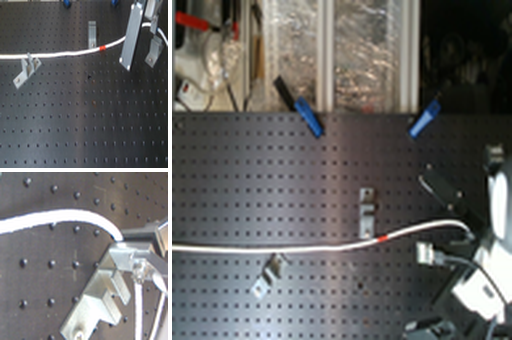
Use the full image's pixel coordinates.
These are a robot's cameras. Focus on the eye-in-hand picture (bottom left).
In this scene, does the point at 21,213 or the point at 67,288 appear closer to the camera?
the point at 21,213

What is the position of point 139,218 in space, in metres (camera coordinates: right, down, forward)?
(0.084, -0.042, 0.252)

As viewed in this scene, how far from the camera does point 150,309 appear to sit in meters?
0.272

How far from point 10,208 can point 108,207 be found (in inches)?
4.69

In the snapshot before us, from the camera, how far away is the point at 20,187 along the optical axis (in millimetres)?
145

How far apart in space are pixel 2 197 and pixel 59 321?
0.340 feet

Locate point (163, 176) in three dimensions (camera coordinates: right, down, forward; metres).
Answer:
(0.160, -0.119, 0.309)

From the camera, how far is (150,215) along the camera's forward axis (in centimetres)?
27.3

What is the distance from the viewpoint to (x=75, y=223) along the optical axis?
18.1 cm

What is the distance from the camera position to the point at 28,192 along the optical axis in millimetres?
149

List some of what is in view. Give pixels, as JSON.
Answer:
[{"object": "bracket", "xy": [101, 303]}]

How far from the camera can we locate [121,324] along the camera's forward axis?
8.86 inches

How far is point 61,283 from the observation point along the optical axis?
17.0 centimetres

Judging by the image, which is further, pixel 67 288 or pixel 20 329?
pixel 67 288

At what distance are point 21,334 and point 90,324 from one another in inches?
3.10

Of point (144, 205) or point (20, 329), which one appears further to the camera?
point (144, 205)

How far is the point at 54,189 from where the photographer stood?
165 mm

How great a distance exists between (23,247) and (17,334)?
0.059 meters
